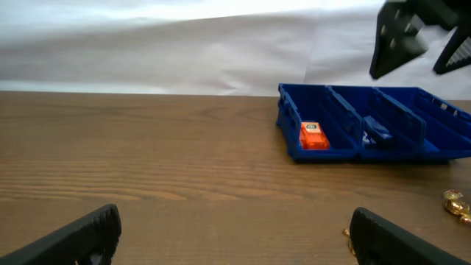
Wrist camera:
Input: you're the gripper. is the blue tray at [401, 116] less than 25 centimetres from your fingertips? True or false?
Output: False.
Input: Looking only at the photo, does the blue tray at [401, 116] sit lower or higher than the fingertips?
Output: Higher.
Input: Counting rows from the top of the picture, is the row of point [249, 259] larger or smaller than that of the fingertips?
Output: Larger.
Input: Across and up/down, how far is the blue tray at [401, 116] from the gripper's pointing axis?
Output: 27.2 centimetres to the right / 8.1 centimetres down.
